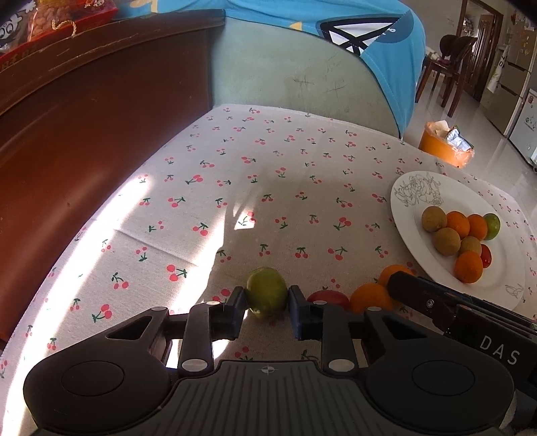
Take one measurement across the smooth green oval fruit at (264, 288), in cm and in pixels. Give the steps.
Actual size ≈ 3.0 cm
Edge pixels: (257, 268), (274, 314)
Apparent size = √((274 − 257)² + (314 − 268)²) = 49 px
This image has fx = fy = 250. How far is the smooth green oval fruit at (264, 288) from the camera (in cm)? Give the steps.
Depth = focal length × actual size / apparent size = 250 × 3.0 / 49 = 15.3 cm
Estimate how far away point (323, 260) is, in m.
0.20
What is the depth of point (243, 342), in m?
0.15
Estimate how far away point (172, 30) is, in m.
0.20
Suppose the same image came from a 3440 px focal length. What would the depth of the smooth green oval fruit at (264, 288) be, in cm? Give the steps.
Depth = focal length × actual size / apparent size = 3440 × 3.0 / 49 = 210.6 cm
